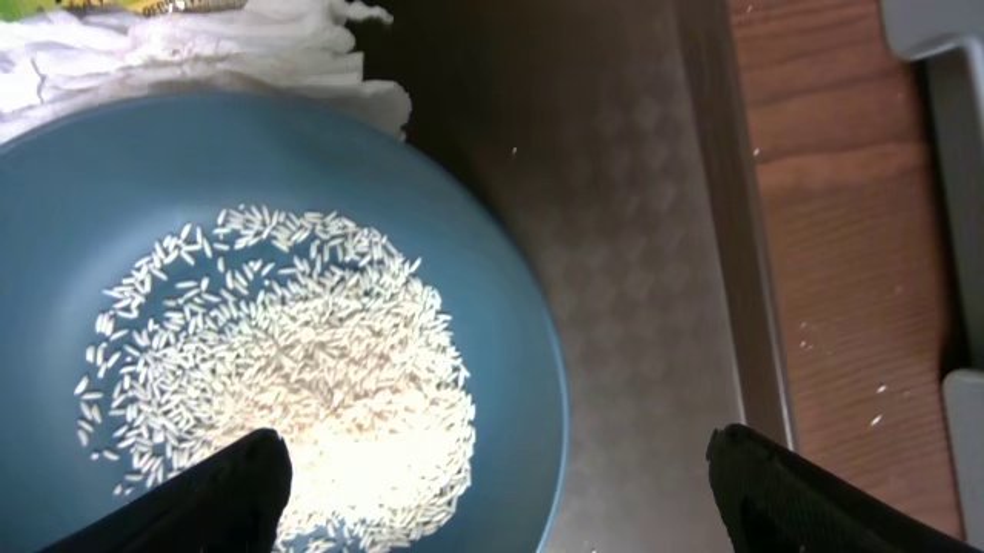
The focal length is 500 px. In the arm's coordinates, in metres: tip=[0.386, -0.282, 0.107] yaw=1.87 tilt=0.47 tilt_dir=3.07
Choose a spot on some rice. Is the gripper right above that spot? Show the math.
Rice: at (299, 346)
Spot straight below the gripper: (442, 357)
Gap right in the image ≈ -0.055 m
Gap up in the image ≈ 0.005 m
Image right, in the arm's axes = (cos(yaw), sin(yaw)) = (cos(1.87), sin(1.87)) = (-0.295, 0.956)
Image up, in the arm's axes = (-sin(yaw), cos(yaw)) = (-0.956, -0.295)
Move = gap right × image right + gap up × image up = -0.055 × (-0.295, 0.956) + 0.005 × (-0.956, -0.295) = (0.011, -0.054) m
New position = tip + move = (0.386, -0.282) + (0.011, -0.054) = (0.397, -0.336) m
Distance to move = √(0.011² + (-0.054)²) = 0.055 m
Lined up (within 0.02 m)? 0.055 ≥ 0.02, so no
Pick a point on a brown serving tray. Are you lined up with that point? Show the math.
Brown serving tray: at (578, 115)
Spot straight below the gripper: (442, 357)
Gap right in the image ≈ 0.055 m
Gap up in the image ≈ 0.100 m
Image right, in the arm's axes = (cos(yaw), sin(yaw)) = (cos(1.87), sin(1.87)) = (-0.295, 0.956)
Image up, in the arm's axes = (-sin(yaw), cos(yaw)) = (-0.956, -0.295)
Move = gap right × image right + gap up × image up = 0.055 × (-0.295, 0.956) + 0.100 × (-0.956, -0.295) = (-0.112, 0.023) m
New position = tip + move = (0.386, -0.282) + (-0.112, 0.023) = (0.274, -0.259) m
Distance to move = √((-0.112)² + 0.023²) = 0.114 m
Lined up (within 0.02 m)? 0.114 ≥ 0.02, so no
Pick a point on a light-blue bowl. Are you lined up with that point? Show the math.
Light-blue bowl: at (134, 168)
Spot straight below the gripper: (442, 357)
Gap right in the image ≈ -0.102 m
Gap up in the image ≈ 0.066 m
Image right, in the arm's axes = (cos(yaw), sin(yaw)) = (cos(1.87), sin(1.87)) = (-0.295, 0.956)
Image up, in the arm's axes = (-sin(yaw), cos(yaw)) = (-0.956, -0.295)
Move = gap right × image right + gap up × image up = -0.102 × (-0.295, 0.956) + 0.066 × (-0.956, -0.295) = (-0.033, -0.117) m
New position = tip + move = (0.386, -0.282) + (-0.033, -0.117) = (0.353, -0.399) m
Distance to move = √((-0.033)² + (-0.117)²) = 0.122 m
Lined up (within 0.02 m)? 0.122 ≥ 0.02, so no
